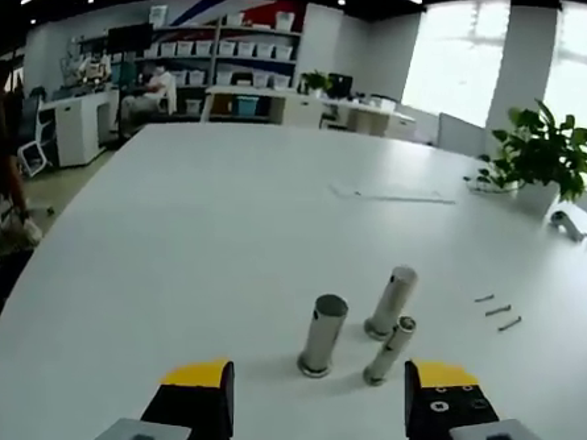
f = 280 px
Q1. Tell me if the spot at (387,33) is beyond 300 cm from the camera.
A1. Yes.

